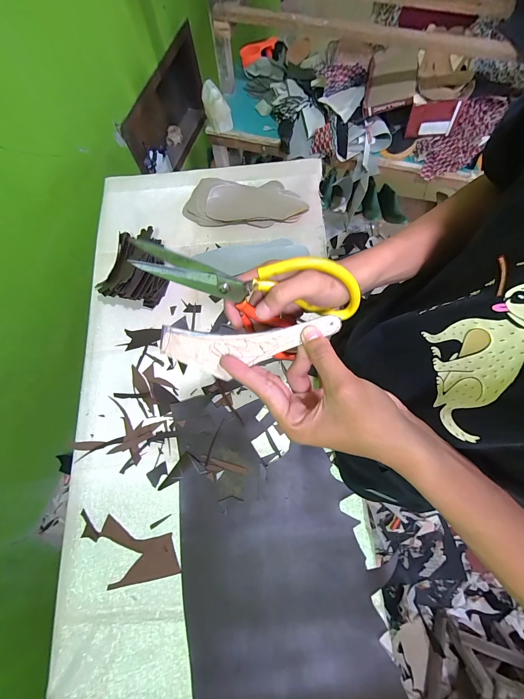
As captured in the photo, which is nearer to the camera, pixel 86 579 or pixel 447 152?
pixel 86 579

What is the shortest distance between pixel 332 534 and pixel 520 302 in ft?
1.722

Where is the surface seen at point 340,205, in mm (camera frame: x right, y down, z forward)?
(347, -638, 1260)

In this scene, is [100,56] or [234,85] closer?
[234,85]

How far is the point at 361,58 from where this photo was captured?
3.120ft

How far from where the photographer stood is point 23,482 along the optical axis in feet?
3.722

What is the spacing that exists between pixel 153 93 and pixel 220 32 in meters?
0.602

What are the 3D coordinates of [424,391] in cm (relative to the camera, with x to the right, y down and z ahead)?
(15.6, 4.0, 27.3)

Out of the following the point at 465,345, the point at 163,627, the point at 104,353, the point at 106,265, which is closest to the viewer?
the point at 465,345

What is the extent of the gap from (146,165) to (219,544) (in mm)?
1528

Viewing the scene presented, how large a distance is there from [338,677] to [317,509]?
25.2 cm

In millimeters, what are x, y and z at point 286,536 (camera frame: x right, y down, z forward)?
(46, 358, 546)

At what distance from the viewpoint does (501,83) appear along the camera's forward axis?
0.958 m

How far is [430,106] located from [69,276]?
4.301 ft

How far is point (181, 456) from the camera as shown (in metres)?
0.594

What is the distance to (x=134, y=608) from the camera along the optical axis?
1.702 ft

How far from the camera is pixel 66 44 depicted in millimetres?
1079

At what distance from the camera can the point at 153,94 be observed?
4.214ft

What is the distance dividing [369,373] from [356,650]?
0.515 m

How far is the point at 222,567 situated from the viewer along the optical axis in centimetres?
53.2

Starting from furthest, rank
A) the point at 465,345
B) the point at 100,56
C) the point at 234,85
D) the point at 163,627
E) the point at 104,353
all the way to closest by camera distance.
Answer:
the point at 100,56
the point at 234,85
the point at 104,353
the point at 163,627
the point at 465,345

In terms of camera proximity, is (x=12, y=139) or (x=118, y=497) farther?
(x=12, y=139)

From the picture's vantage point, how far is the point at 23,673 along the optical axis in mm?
678
